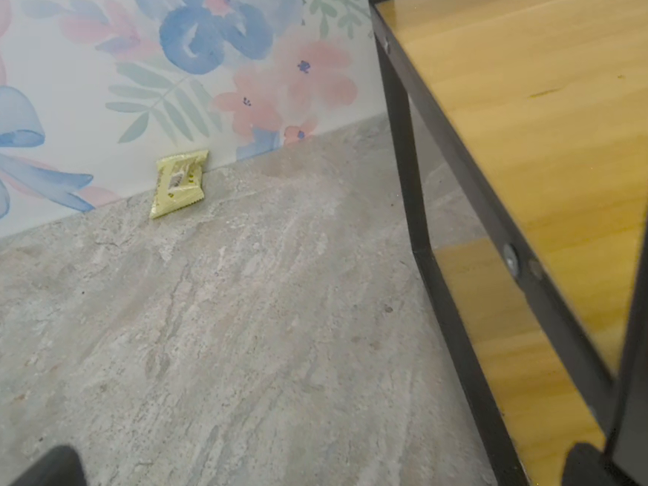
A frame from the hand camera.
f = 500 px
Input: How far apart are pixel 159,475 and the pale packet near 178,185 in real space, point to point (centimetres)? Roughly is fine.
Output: About 25 cm.
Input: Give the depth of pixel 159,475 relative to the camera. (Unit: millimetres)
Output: About 297 mm.
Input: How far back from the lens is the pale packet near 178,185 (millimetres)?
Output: About 469 mm.
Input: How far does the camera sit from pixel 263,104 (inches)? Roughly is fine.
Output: About 20 in.
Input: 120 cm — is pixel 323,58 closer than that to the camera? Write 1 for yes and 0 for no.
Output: 1
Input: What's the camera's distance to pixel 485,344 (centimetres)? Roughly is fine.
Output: About 29 cm.
